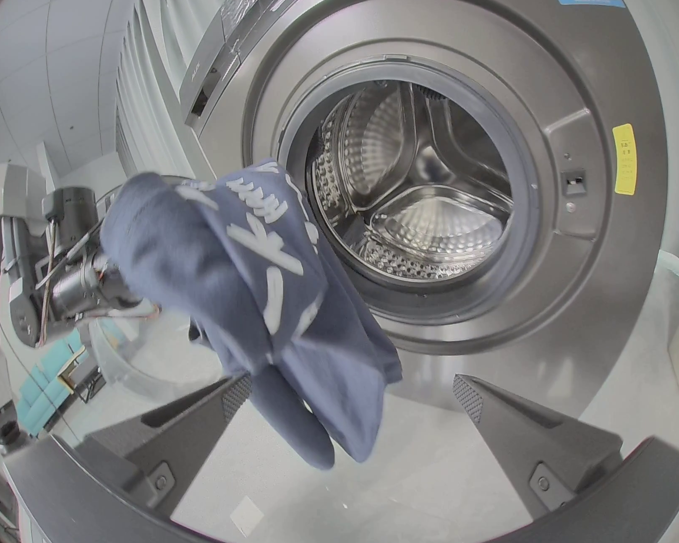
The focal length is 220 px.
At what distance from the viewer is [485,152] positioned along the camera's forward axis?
0.345 metres

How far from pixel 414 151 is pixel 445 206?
0.483ft

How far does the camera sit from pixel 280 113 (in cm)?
23.3

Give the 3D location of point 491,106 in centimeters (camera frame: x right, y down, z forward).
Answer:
(11.5, -12.6, 11.8)

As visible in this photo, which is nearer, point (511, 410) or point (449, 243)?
point (511, 410)

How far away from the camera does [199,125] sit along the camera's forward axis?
31.1 centimetres

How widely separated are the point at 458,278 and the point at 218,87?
0.459 metres

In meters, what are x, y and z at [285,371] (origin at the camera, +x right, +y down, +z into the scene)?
(-0.047, 0.088, 0.179)

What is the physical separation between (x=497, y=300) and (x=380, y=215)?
42.4 cm

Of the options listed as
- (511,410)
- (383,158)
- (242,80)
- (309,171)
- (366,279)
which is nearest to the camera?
(511,410)

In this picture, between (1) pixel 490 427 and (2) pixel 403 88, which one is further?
(2) pixel 403 88

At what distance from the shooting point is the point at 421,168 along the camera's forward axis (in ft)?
1.416

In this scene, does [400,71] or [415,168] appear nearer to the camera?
[400,71]

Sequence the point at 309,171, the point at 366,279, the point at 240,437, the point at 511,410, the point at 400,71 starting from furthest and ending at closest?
the point at 240,437 → the point at 366,279 → the point at 309,171 → the point at 400,71 → the point at 511,410

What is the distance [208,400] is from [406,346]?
33.3 centimetres

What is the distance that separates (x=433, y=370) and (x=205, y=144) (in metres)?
0.589

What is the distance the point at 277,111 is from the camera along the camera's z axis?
233mm

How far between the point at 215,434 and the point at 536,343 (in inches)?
12.69

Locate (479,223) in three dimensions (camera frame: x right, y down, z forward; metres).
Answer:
(0.322, -0.111, 0.439)

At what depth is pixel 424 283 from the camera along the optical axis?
0.344 meters

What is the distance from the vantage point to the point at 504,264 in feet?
0.615

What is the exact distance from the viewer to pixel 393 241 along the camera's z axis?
0.596m

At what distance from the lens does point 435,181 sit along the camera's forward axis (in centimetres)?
43.4
